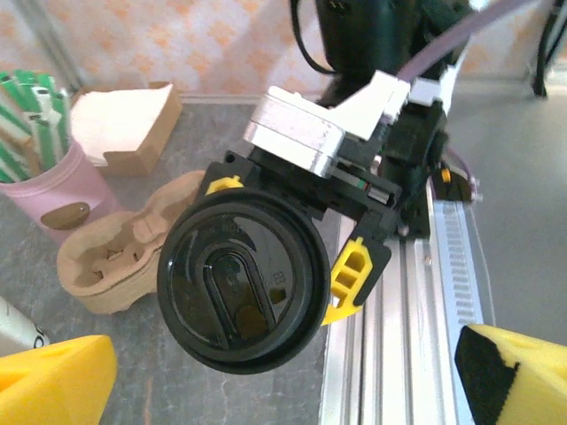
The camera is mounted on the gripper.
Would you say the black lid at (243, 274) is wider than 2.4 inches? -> yes
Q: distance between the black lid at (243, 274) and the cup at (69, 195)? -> approx. 14.5 inches
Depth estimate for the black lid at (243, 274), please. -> approx. 6.2 inches
